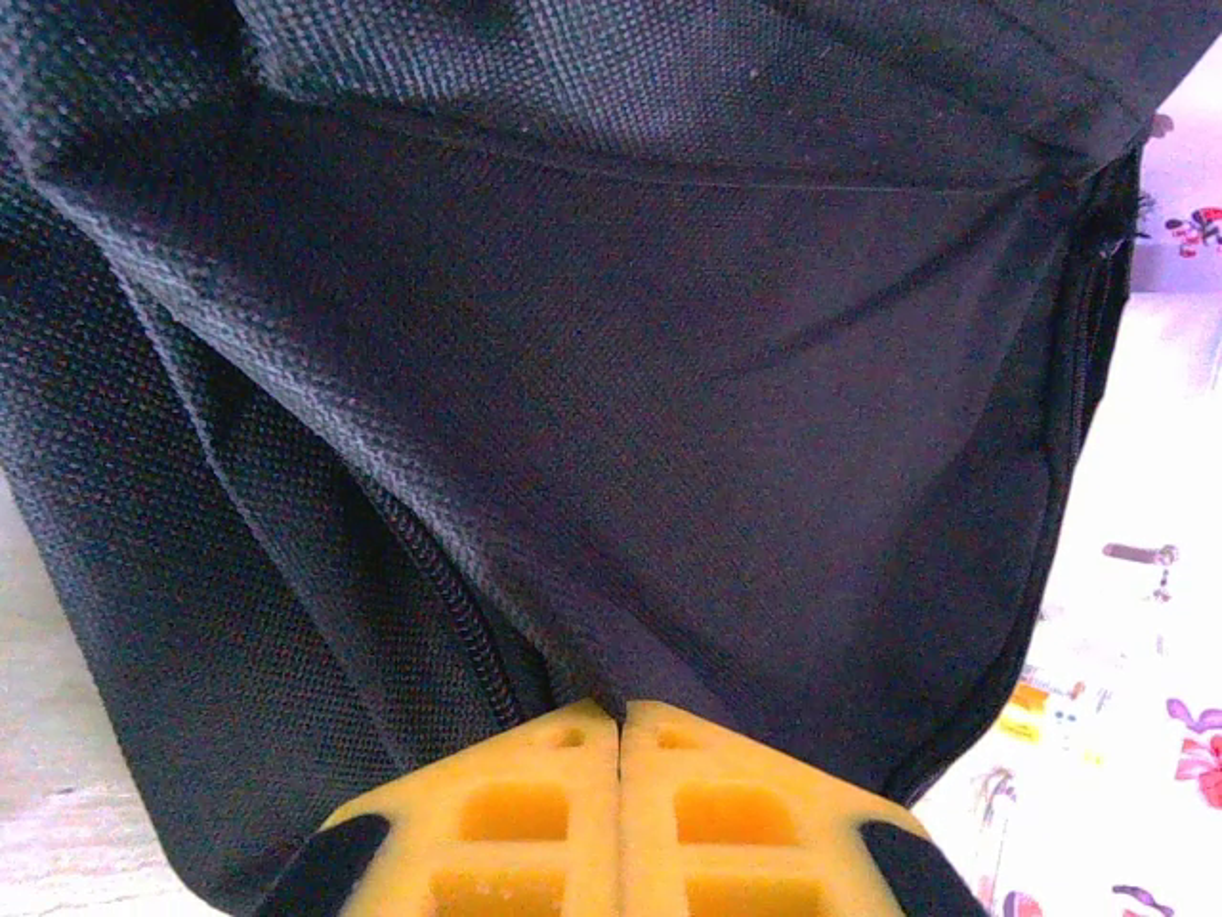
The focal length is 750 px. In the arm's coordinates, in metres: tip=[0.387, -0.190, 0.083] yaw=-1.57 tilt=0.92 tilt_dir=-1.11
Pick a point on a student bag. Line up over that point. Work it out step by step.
Student bag: at (669, 344)
Going straight down, the gripper lands at: (570, 672)
Offset right in the picture ≈ 0.053 m
Offset up in the picture ≈ 0.043 m
Picture right, in the arm's axes = (cos(yaw), sin(yaw)) = (cos(-1.57), sin(-1.57)) = (0.001, -1.000)
Picture up, in the arm's axes = (-sin(yaw), cos(yaw)) = (1.000, 0.001)
Move = offset right · picture right + offset up · picture up = 0.053 · (0.001, -1.000) + 0.043 · (1.000, 0.001) = (0.043, -0.053) m
Goal = tip + move = (0.387, -0.190) + (0.043, -0.053) = (0.430, -0.243) m
Distance to move = √(0.043² + (-0.053)²) = 0.068 m
Lined up to begin with (within 0.02 m)? 0.068 ≥ 0.02, so no
